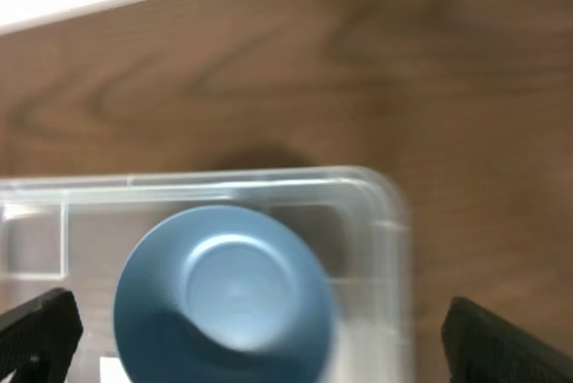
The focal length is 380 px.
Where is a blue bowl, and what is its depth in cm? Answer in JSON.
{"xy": [224, 308], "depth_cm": 33.1}
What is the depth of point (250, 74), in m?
0.36
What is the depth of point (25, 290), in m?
0.39
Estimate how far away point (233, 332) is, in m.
0.33
